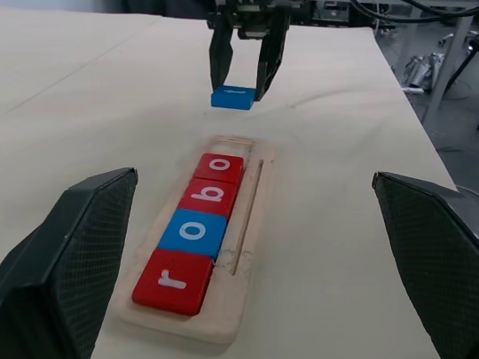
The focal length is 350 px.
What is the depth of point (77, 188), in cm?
7.8
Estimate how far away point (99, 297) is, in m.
0.073
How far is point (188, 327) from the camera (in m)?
0.156
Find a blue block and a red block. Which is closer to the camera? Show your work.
Blue block: pixel (192, 231), depth: about 19.6 cm
Red block: pixel (173, 282), depth: about 16.8 cm
Compare the depths: 16.8 < 19.6
Answer: red block
